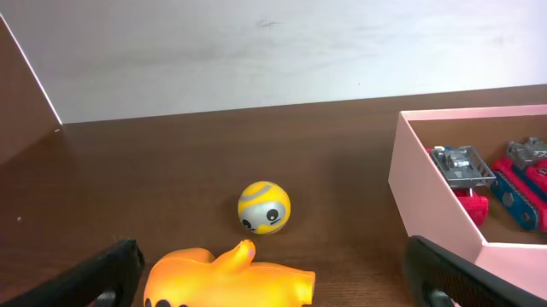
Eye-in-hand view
In this shot, the vertical image direction of the yellow ball with respect to the orange rubber animal toy is up.
Decreasing the gripper's distance from the orange rubber animal toy requires a lateral move to the left.
